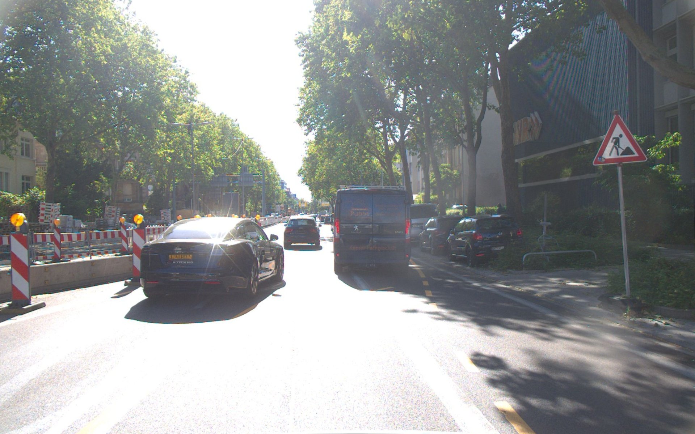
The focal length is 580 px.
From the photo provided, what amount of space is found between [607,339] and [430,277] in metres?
7.39

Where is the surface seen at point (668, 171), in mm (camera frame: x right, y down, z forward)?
(12279, -1548, 22739)

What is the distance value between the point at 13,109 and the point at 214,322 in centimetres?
3482

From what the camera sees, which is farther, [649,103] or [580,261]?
[649,103]

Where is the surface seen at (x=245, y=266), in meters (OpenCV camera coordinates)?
(-1.80, 0.84, 9.74)

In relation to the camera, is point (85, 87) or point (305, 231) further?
point (85, 87)

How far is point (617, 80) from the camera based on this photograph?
27832 mm

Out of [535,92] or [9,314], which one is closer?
[9,314]

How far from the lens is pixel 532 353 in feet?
21.5

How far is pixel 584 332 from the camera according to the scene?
7790mm

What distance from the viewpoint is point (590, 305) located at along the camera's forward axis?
9.76m

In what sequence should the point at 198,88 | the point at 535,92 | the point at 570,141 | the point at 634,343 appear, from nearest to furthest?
the point at 634,343 → the point at 570,141 → the point at 535,92 → the point at 198,88

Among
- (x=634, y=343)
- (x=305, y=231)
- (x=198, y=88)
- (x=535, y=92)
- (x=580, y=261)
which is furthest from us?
(x=198, y=88)

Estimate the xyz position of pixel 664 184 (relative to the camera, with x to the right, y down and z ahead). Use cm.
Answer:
(1184, -104, 2222)

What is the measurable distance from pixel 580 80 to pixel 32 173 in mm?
50025

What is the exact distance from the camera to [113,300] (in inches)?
414

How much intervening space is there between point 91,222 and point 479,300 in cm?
5729

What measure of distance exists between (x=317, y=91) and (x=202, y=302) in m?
39.8

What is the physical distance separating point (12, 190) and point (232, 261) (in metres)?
51.7

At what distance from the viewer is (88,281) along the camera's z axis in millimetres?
12696

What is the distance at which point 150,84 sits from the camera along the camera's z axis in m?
46.7

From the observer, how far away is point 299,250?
2530 centimetres

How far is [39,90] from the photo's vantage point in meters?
31.0
